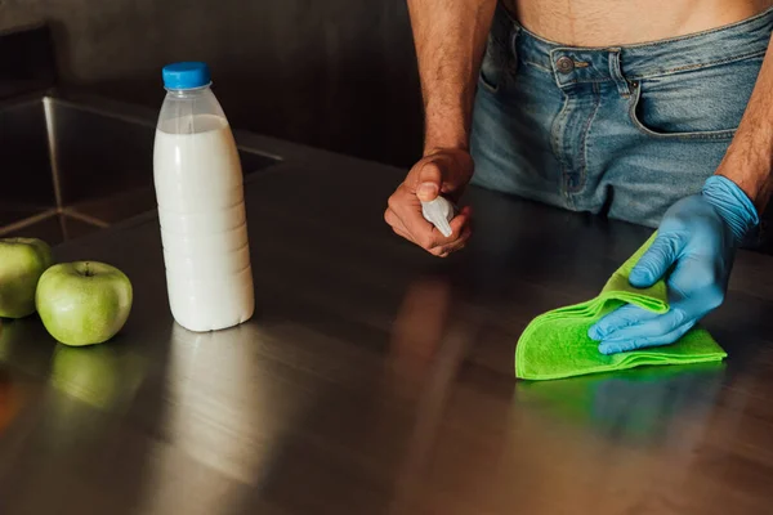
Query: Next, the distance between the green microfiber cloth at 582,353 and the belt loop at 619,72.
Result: Around 0.44 m.
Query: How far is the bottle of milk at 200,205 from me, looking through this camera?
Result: It's about 1.25 m away.
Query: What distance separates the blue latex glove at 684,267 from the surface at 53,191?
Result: Around 1.00 m.
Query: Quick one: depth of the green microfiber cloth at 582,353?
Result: Approximately 1.25 m.
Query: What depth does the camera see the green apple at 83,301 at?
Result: The depth is 1.25 m.
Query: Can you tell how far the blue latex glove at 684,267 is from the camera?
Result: The blue latex glove at 684,267 sits about 1.28 m away.
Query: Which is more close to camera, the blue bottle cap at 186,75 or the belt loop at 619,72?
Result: Should be the blue bottle cap.
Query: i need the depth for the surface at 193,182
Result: Around 1.24 m.
